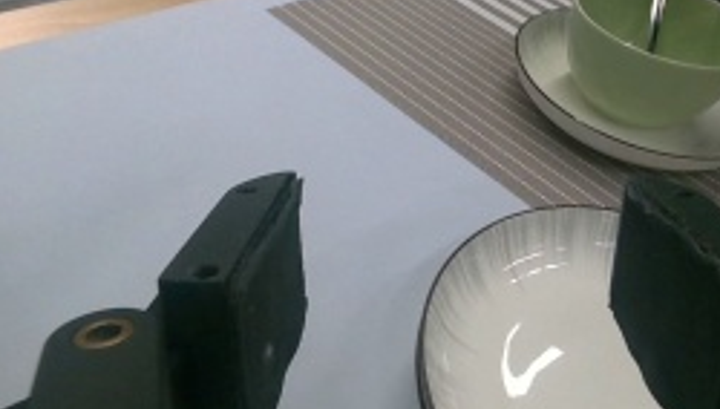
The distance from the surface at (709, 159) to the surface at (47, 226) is 35.9 cm.
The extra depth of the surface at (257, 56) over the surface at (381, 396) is 17.6 cm.
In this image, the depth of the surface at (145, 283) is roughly 29.0 cm.
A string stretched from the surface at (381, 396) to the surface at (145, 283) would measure 11.8 cm.
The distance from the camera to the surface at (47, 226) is 30.9 cm.
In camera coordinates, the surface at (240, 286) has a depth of 7.8 cm.
